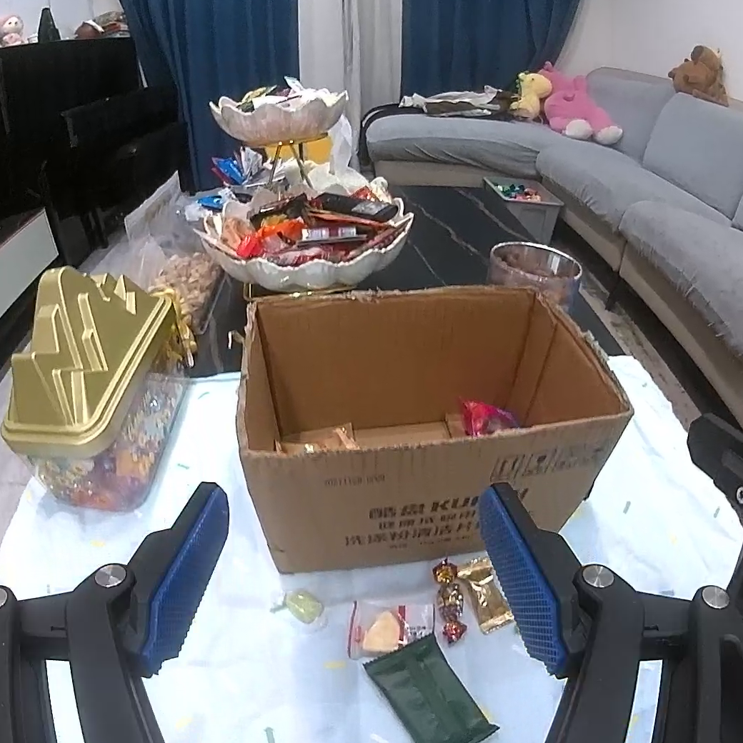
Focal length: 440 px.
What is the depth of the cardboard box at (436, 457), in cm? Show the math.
Physical size ≈ 19.9 cm
Edges: (426, 290), (442, 554)
Size in pixels = √((442 - 426)² + (554 - 290)²) = 264 px
Distance = focal length · physical size / size in pixels = 440 · 19.9 / 264 = 33.2 cm
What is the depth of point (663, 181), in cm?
134.1
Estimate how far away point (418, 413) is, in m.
0.406
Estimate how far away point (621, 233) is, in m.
1.131
